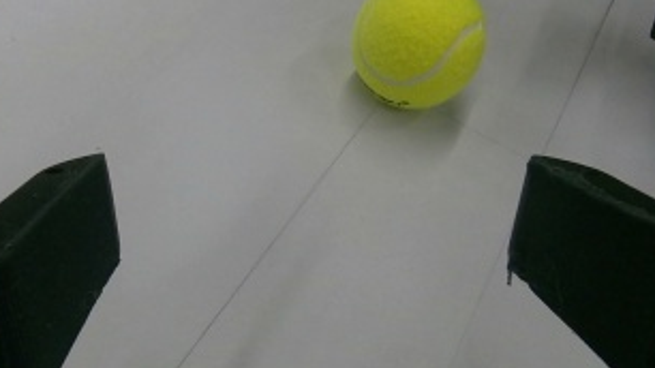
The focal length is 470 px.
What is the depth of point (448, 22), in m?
0.21
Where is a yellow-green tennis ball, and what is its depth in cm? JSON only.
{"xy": [418, 28], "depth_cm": 21.2}
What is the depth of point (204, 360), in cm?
18.2
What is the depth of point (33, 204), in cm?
7.5
